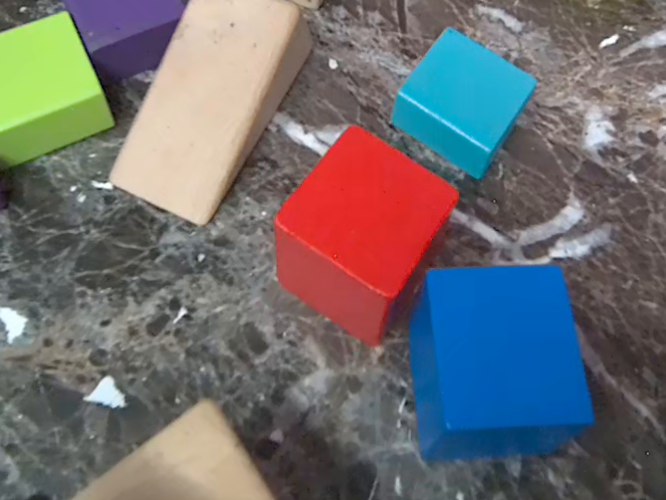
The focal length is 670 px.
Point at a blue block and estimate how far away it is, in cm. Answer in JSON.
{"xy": [462, 100], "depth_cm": 18.0}
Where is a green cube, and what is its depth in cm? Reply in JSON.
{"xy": [31, 87], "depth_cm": 17.0}
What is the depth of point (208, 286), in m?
0.163
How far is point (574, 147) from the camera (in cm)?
19.3
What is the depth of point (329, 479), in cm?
14.4
